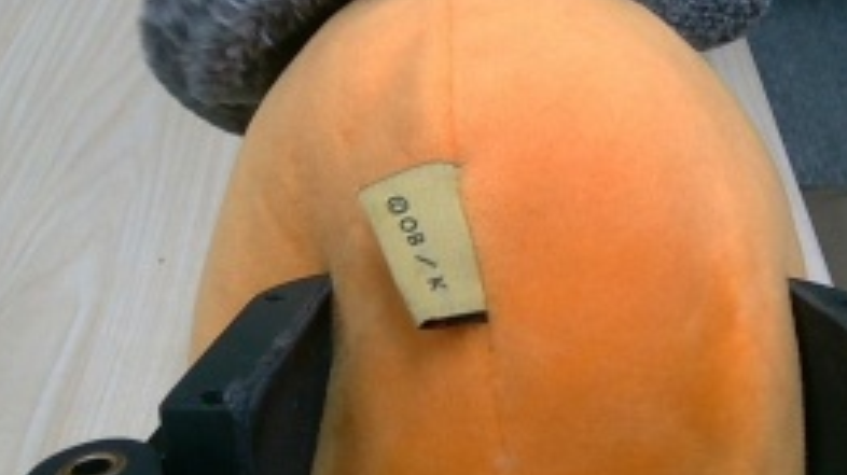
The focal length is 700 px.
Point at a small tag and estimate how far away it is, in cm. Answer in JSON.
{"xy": [431, 243], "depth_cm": 7.9}
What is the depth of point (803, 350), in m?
0.09
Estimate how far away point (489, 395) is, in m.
0.08
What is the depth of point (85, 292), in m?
0.23
